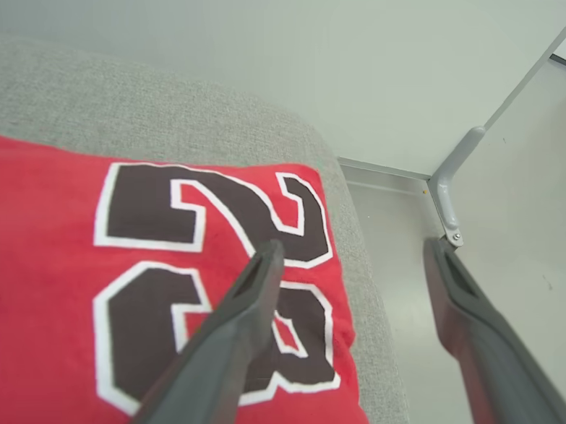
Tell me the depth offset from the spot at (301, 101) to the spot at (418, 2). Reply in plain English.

Depth difference is -0.134 metres.

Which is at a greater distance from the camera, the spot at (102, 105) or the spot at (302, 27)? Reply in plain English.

The spot at (302, 27) lies farther out.

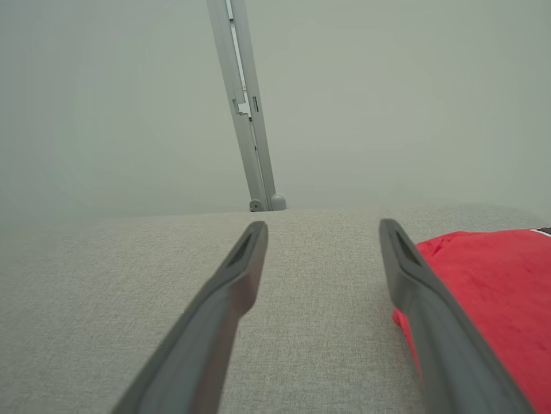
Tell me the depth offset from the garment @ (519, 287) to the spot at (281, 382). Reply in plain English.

Depth difference is 0.041 metres.

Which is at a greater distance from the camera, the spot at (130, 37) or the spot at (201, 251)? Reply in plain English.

The spot at (130, 37) lies farther out.

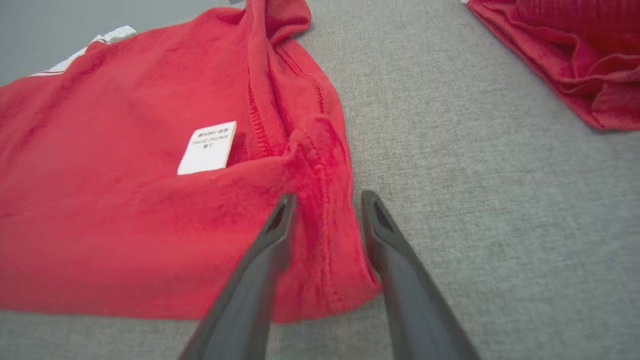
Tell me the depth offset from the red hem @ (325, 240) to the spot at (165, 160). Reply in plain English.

Depth difference is 0.052 metres.

